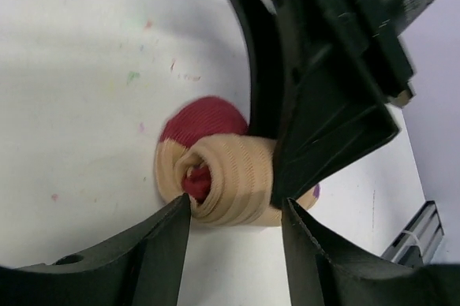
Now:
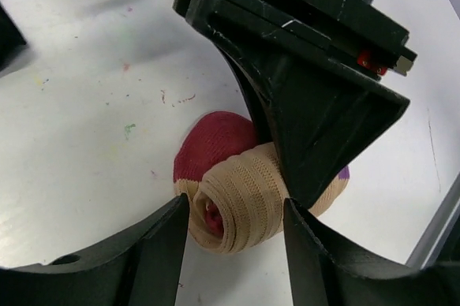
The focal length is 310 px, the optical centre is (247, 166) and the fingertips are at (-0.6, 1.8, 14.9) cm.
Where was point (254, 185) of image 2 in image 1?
[250, 164]
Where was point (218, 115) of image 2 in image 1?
[218, 100]
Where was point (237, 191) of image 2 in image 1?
[236, 164]
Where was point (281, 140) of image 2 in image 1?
[291, 126]
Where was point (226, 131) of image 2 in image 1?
[224, 114]
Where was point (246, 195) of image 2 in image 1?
[242, 171]
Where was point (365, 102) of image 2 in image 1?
[365, 120]
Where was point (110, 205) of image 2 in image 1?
[90, 136]
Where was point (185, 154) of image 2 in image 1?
[180, 120]
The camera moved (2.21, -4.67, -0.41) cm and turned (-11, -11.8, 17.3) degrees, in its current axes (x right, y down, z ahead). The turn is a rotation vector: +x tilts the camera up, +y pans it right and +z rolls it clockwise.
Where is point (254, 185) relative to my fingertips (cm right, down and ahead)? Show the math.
Match in image 1: (250, 164)
Lens distortion: small
Corrected for the turn = (250, 164) rotated by (11, 11.8, -17.3) degrees = (305, 93)
Parallax in y = 93 - 185 = -92 px
Pixels from centre = 93 - 166 = -73 px
Depth = (focal length * move down - pixels from centre * move ahead) / parallax = (310 * (-4.67) - (-73) * (-0.41)) / (-92) = (-1447.7 - 29.93) / (-92) = -1477.63 / (-92) = 16.1 cm
Right of the camera = (x - centre x) * depth / focal length = (254 - 247) * 16.1 / 310 = 0.4 cm
Down from the camera = (y - centre y) * depth / focal length = (185 - 166) * 16.1 / 310 = 1.0 cm
Offset = (right, down, depth) - fingertips = (0.4, 1.0, 16.1) - (-0.6, 1.8, 14.9) = (1.0, -0.8, 1.2) cm
Between the fingers? maybe
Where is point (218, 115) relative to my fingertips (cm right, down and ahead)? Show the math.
Match in image 1: (218, 100)
Lens distortion: small
Corrected for the turn = (218, 100) rotated by (11, 11.8, -17.3) degrees = (253, 38)
Parallax in y = 38 - 115 = -77 px
Pixels from centre = 38 - 166 = -128 px
Depth = (focal length * move down - pixels from centre * move ahead) / parallax = (310 * (-4.67) - (-128) * (-0.41)) / (-77) = (-1447.7 - 52.48) / (-77) = -1500.18 / (-77) = 19.5 cm
Right of the camera = (x - centre x) * depth / focal length = (218 - 247) * 19.5 / 310 = -1.8 cm
Down from the camera = (y - centre y) * depth / focal length = (115 - 166) * 19.5 / 310 = -3.2 cm
Offset = (right, down, depth) - fingertips = (-1.8, -3.2, 19.5) - (-0.6, 1.8, 14.9) = (-1.2, -5.0, 4.6) cm
Between the fingers? no
